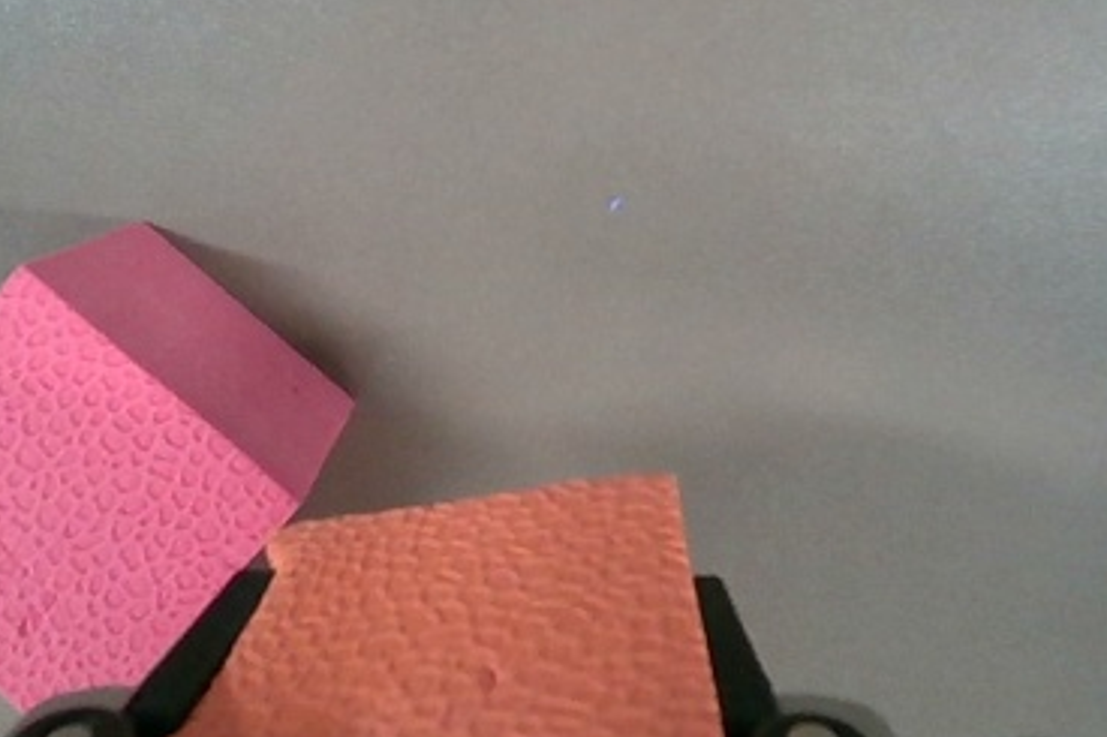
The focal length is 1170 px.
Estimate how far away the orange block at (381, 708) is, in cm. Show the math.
Actual span ≈ 5.0 cm
Endpoints: (200, 708), (714, 708)
Apparent span = 714 - 200 = 514 px
Depth = focal length × actual span / apparent span = 1170 × 5.0 / 514 = 11.4 cm
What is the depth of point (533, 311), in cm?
24.8
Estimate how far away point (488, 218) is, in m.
0.246
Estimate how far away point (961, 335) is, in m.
0.249
